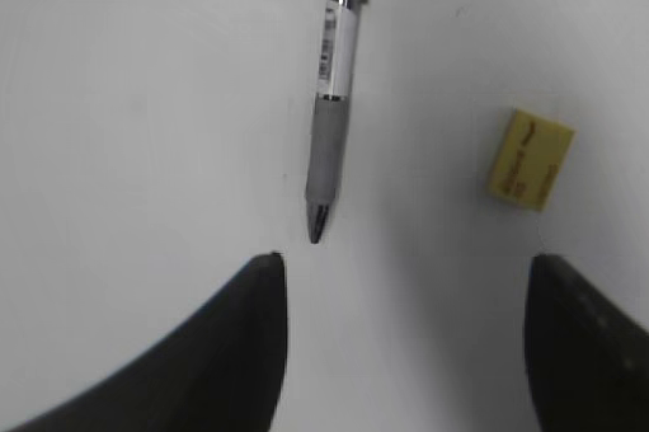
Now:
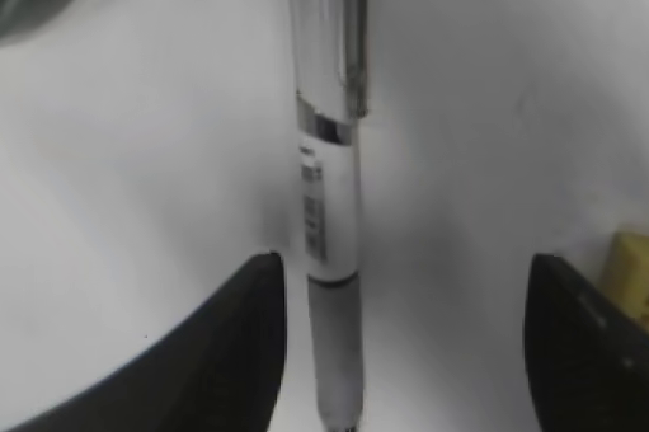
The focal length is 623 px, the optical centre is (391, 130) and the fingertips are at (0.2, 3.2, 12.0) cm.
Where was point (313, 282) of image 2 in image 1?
[319, 97]
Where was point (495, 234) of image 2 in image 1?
[438, 91]
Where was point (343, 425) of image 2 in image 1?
[320, 202]
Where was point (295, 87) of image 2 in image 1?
out of view
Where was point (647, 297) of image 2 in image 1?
[522, 139]
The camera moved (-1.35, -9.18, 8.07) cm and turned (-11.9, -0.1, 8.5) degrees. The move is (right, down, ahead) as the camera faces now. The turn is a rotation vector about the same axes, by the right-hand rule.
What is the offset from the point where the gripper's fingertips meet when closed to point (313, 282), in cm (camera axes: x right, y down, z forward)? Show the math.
Same point in image 1: (319, 97)
Lens distortion: small
Corrected for the turn = (319, 97) rotated by (11.9, 0.1, -8.5) degrees = (304, -24)
Parallax in y = -24 - 282 = -306 px
Pixels from centre = -24 - 130 = -154 px
Depth = (focal length * move down - pixels from centre * move ahead) / parallax = (623 * (-9.18) - (-154) * 8.07) / (-306) = (-5719.14 - (-1242.78)) / (-306) = -4476.36 / (-306) = 14.6 cm
Right of the camera = (x - centre x) * depth / focal length = (313 - 391) * 14.6 / 623 = -1.8 cm
Down from the camera = (y - centre y) * depth / focal length = (282 - 130) * 14.6 / 623 = 3.6 cm
From the fingertips = (right, down, depth) - fingertips = (-1.8, 3.6, 14.6) - (0.2, 3.2, 12.0) = (-2.0, 0.4, 2.6) cm
Between the fingers? no
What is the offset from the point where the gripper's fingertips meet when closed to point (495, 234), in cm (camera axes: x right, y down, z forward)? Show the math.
Same point in image 1: (438, 91)
Lens distortion: small
Corrected for the turn = (438, 91) rotated by (11.9, 0.1, -8.5) degrees = (424, -49)
Parallax in y = -49 - 234 = -283 px
Pixels from centre = -49 - 130 = -179 px
Depth = (focal length * move down - pixels from centre * move ahead) / parallax = (623 * (-9.18) - (-179) * 8.07) / (-283) = (-5719.14 - (-1444.53)) / (-283) = -4274.61 / (-283) = 15.1 cm
Right of the camera = (x - centre x) * depth / focal length = (495 - 391) * 15.1 / 623 = 2.5 cm
Down from the camera = (y - centre y) * depth / focal length = (234 - 130) * 15.1 / 623 = 2.5 cm
From the fingertips = (right, down, depth) - fingertips = (2.5, 2.5, 15.1) - (0.2, 3.2, 12.0) = (2.3, -0.7, 3.1) cm
Between the fingers? no
